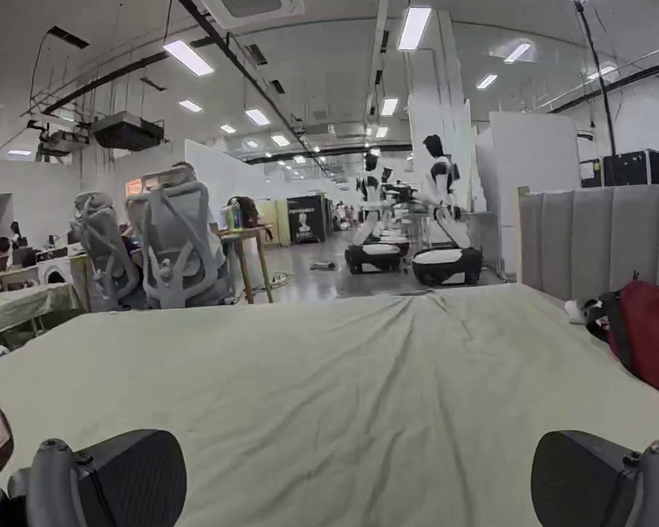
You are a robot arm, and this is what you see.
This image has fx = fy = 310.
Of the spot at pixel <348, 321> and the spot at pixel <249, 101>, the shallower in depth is the spot at pixel <348, 321>.
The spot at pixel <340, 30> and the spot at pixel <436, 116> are 9.0 feet apart.
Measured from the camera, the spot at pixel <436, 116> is 17.8 feet away.
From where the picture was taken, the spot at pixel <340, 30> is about 17.6 feet away.
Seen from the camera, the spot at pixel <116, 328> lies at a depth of 3.2 feet.
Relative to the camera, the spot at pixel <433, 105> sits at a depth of 17.7 feet.
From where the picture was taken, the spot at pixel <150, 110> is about 20.2 feet away.
